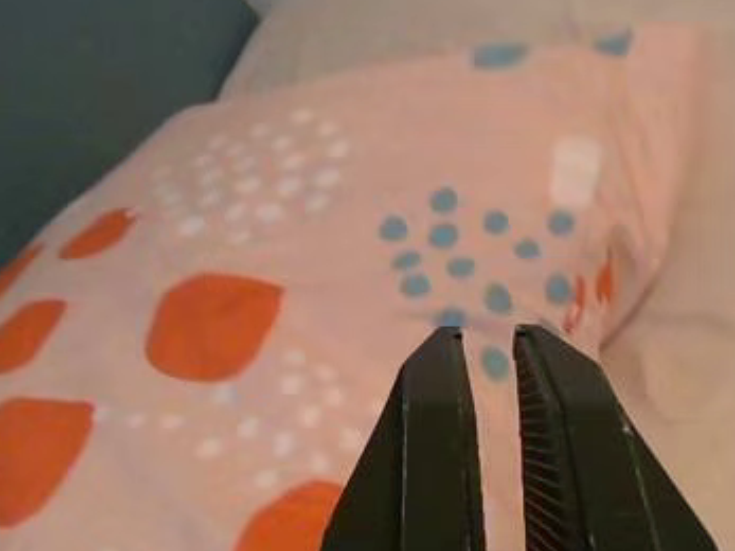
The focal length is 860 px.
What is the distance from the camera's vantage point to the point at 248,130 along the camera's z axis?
18.90 inches

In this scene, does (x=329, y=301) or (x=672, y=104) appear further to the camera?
(x=672, y=104)

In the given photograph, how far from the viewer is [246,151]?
460 mm

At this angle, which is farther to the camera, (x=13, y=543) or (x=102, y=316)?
(x=102, y=316)

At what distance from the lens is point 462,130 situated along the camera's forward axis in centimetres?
41.9

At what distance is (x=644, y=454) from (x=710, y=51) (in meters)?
0.513

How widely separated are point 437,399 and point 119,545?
0.782 ft

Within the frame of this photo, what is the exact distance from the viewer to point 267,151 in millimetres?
452

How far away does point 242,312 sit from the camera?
0.358m

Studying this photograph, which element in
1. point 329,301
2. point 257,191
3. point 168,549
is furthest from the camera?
point 257,191

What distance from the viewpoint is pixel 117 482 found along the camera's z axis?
1.029 ft

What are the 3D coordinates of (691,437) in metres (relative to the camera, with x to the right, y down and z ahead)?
(0.141, 0.070, 0.368)

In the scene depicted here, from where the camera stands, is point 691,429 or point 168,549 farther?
point 691,429

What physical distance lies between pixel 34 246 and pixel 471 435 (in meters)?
0.455

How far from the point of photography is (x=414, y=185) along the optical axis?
397mm

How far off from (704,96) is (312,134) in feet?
0.788

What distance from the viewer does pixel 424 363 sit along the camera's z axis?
0.095 metres

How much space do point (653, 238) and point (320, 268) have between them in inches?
6.93

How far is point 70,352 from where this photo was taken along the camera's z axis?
0.376m

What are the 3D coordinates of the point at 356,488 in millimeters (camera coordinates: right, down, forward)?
(-1, 20, 82)

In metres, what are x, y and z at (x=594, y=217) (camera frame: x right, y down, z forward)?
(0.106, -0.027, 0.396)

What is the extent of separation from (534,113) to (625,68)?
0.269 feet

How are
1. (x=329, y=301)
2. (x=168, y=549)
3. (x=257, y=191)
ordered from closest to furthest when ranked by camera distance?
(x=168, y=549) → (x=329, y=301) → (x=257, y=191)
